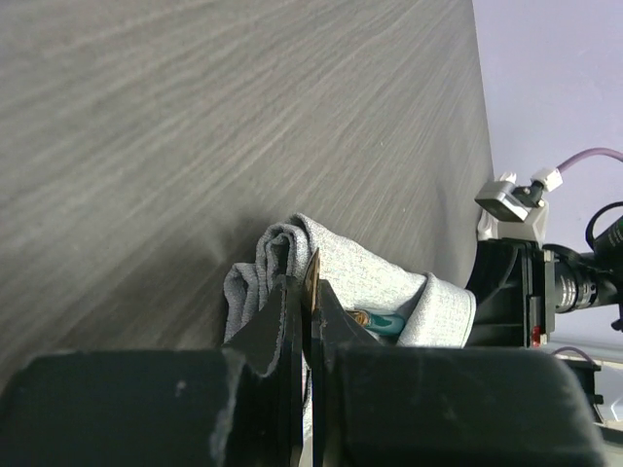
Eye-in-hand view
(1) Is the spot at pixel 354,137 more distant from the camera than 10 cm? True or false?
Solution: True
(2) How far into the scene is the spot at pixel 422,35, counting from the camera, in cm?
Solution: Its depth is about 36.3 cm.
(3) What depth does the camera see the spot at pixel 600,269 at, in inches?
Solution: 14.2 in or so.
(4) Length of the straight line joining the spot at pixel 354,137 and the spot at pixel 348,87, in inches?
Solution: Approximately 1.2 in.
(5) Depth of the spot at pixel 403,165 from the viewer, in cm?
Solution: 31.8 cm, roughly.
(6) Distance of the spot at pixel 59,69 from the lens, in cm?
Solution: Roughly 10.5 cm from the viewpoint.
